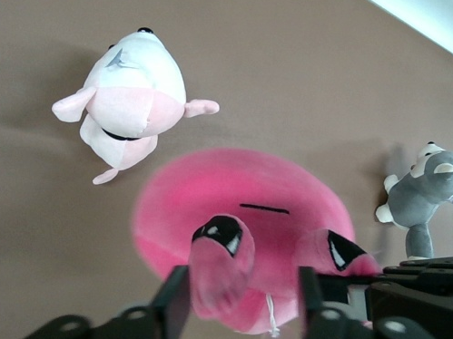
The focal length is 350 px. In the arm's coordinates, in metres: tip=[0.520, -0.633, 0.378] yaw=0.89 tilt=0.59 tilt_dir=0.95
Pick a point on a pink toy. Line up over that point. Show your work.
Pink toy: at (221, 225)
Spot straight below the gripper: (232, 290)
Gap right in the picture ≈ 0.009 m, ignoring height (the point only appears left of the landing spot because of the viewpoint)
Gap up in the picture ≈ 0.027 m
Picture right, in the arm's axes = (cos(yaw), sin(yaw)) = (cos(0.89), sin(0.89)) = (0.629, 0.777)
Picture up, in the arm's axes = (-sin(yaw), cos(yaw)) = (-0.777, 0.629)
Move = gap right * picture right + gap up * picture up = 0.009 * (0.629, 0.777) + 0.027 * (-0.777, 0.629) = (-0.015, 0.024) m
New position = tip + move = (0.520, -0.633) + (-0.015, 0.024) = (0.505, -0.609) m
Length of the move = sqrt((-0.015)^2 + 0.024^2) = 0.028 m
Lined up already (within 0.02 m)? 0.028 >= 0.02, so no
